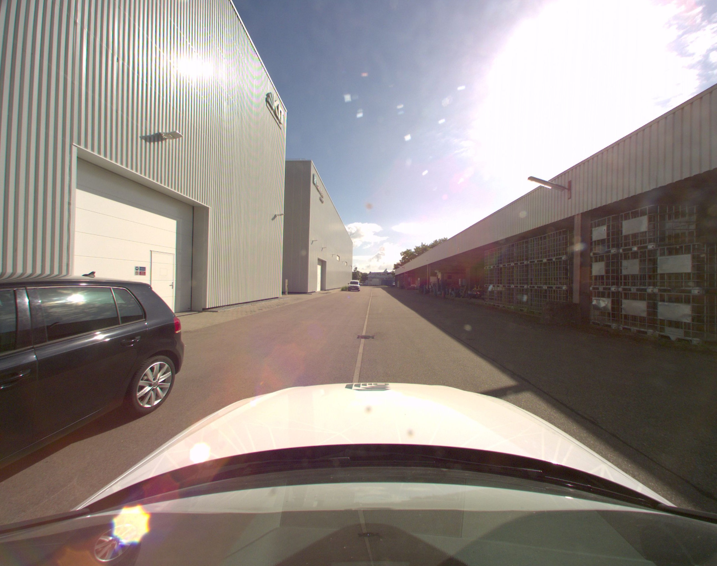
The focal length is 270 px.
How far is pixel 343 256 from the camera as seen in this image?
204 ft

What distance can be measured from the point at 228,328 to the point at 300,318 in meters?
2.97

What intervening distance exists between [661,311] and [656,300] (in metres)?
0.28

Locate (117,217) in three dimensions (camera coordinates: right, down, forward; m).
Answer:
(-7.33, -1.89, 7.99)

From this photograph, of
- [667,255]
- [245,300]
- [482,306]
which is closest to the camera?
[667,255]

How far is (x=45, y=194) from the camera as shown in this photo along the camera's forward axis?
18.8ft

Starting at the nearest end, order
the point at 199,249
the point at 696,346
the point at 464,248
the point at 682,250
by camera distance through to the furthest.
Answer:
the point at 696,346, the point at 682,250, the point at 199,249, the point at 464,248

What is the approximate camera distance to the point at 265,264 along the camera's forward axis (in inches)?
689

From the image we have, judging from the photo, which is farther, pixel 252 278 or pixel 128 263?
pixel 252 278

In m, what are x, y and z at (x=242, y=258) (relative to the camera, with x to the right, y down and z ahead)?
(-6.48, -1.19, 14.40)

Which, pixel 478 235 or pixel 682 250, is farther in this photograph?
pixel 478 235

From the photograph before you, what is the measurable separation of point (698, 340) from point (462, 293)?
19.8 m

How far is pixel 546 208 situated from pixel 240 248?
14555mm

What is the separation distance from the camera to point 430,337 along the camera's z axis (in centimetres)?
719

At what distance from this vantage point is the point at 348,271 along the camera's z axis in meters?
75.8

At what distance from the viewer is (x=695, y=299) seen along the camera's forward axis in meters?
7.45

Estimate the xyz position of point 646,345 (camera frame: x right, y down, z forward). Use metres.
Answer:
(6.54, 1.46, 6.20)

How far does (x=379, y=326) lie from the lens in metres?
9.35

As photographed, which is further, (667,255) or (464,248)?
(464,248)

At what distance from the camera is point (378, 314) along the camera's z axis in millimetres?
12653

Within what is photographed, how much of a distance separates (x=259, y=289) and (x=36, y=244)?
36.7 ft

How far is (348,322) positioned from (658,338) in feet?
28.4

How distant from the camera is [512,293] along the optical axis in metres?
15.2
